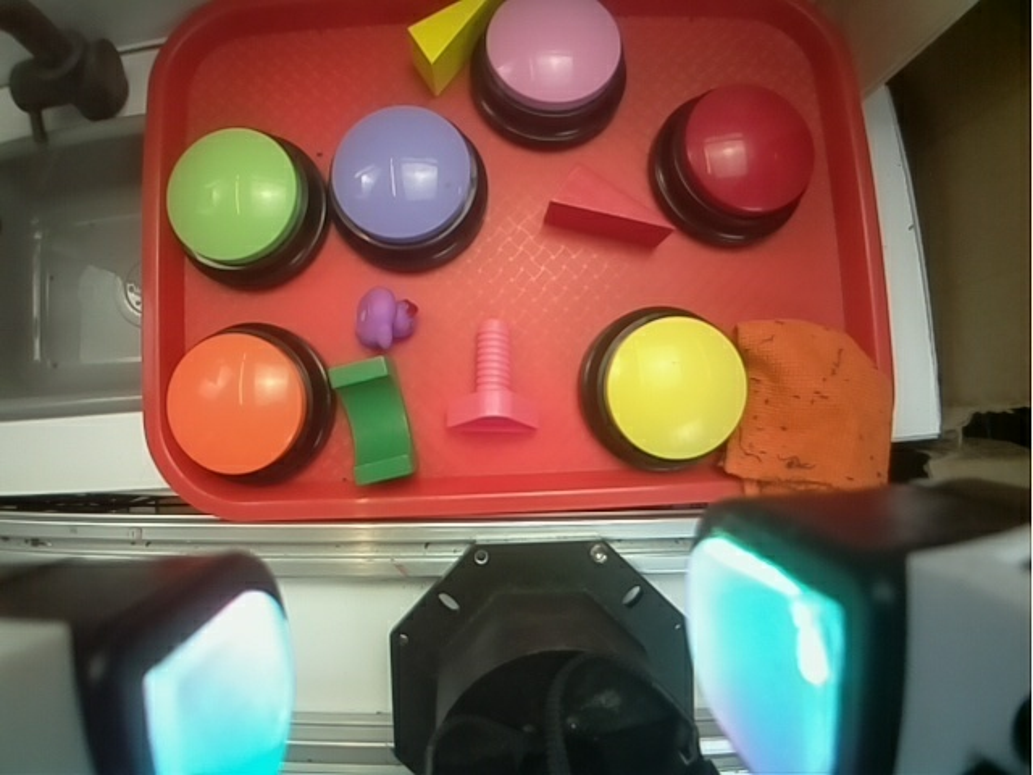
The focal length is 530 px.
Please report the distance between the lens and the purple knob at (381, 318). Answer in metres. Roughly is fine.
0.27 m
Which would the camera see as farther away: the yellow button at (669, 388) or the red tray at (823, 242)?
The red tray
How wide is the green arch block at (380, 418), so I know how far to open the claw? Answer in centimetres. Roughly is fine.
3 cm
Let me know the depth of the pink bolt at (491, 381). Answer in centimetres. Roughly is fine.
28 cm
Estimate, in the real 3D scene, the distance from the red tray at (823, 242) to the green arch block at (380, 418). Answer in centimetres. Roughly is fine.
28 cm
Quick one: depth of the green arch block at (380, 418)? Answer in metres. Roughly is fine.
0.28 m
